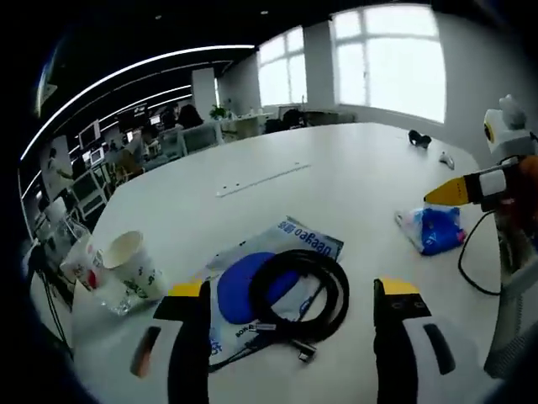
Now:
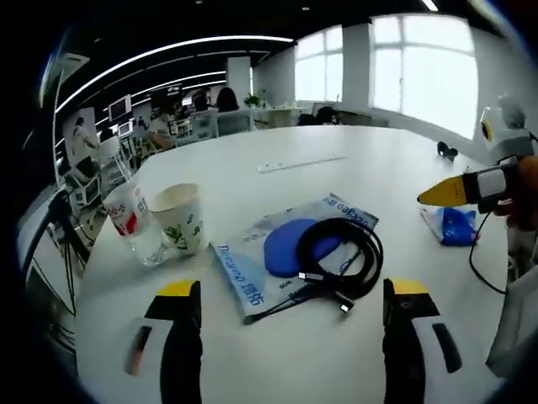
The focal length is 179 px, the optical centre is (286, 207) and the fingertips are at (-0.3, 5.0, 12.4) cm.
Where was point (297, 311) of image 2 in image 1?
[255, 360]
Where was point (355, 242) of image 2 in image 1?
[315, 276]
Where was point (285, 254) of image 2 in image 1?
[239, 298]
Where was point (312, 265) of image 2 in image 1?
[266, 312]
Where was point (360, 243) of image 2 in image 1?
[321, 276]
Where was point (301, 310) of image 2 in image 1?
[259, 358]
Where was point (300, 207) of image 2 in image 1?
[254, 239]
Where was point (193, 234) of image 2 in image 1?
[148, 284]
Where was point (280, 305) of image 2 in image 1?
[236, 354]
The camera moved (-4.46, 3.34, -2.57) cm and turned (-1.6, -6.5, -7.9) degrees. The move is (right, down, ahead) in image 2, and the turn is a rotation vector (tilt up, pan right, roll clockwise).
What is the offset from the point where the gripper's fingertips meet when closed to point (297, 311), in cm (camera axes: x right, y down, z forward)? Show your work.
In image 1: (255, 360)
Lens distortion: too large to triangulate
Depth: about 15.7 cm
Right of the camera: about 1.0 cm
Down from the camera: about 10.4 cm
Offset = (right, down, depth) - fingertips = (1.0, 10.4, 15.7) - (-0.3, 5.0, 12.4) = (1.3, 5.4, 3.3) cm
Would closing now pinch that exact spot? no
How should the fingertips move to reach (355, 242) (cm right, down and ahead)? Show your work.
In image 1: (315, 276)
Lens distortion: small
Without the rotation = (315, 276) rotated by (1.6, 6.5, 7.9) degrees = (326, 277)
Parallax in y = 277 - 242 = 35 px
Pixels from centre = 277 - 207 = 70 px
Depth = (focal length * move down - pixels from centre * move ahead) / parallax = (179 * 3.34 - 70 * (-2.57)) / 35 = (597.86 - (-179.9)) / 35 = 777.76 / 35 = 22.2 cm
Right of the camera: about 9.1 cm
Down from the camera: about 4.6 cm
Offset = (right, down, depth) - fingertips = (9.1, 4.6, 22.2) - (-0.3, 5.0, 12.4) = (9.4, -0.4, 9.8) cm
Would closing now pinch that exact spot? no
